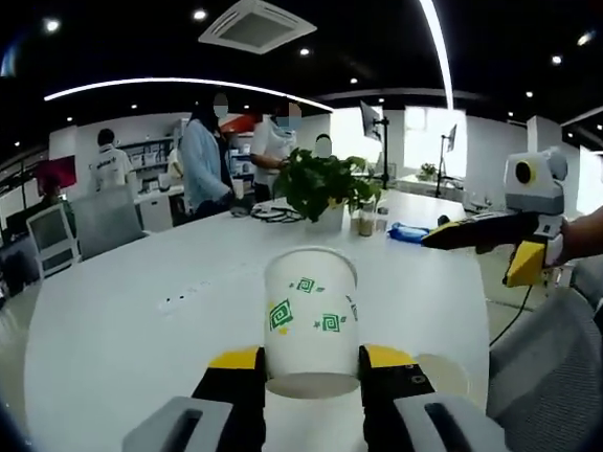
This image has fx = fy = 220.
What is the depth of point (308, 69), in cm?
346.6
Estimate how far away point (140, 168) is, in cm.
352.7
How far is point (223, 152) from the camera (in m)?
1.357
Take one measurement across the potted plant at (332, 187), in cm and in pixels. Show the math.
Real size ≈ 33.0 cm
Endpoints: (294, 150), (353, 208)
Apparent size = √((353 - 294)² + (208 - 150)²) = 83 px
